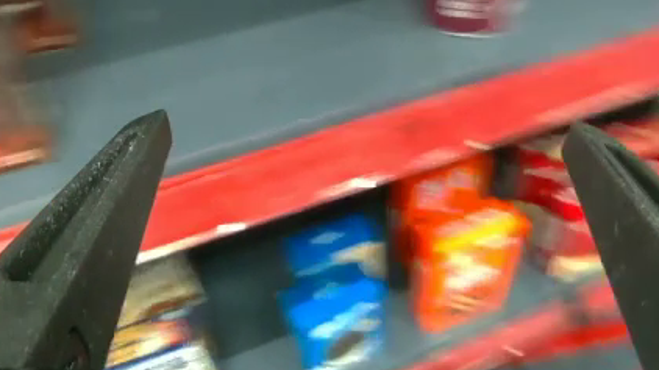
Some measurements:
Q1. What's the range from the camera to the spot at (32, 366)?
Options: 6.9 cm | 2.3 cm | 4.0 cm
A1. 6.9 cm

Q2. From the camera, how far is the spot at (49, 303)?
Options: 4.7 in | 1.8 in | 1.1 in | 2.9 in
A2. 2.9 in

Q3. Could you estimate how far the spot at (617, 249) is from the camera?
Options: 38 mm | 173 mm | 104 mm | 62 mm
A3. 104 mm

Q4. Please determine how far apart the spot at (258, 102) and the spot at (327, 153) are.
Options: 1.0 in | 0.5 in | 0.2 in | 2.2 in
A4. 2.2 in

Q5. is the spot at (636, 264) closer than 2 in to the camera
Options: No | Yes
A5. No

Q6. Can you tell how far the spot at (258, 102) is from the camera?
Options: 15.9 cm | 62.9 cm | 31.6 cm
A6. 31.6 cm

